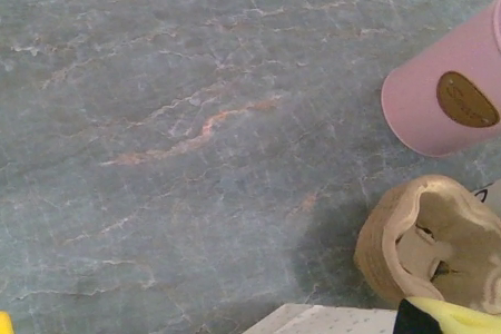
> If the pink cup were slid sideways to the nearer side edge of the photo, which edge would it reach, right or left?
Right
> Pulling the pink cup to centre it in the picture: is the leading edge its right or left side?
Left
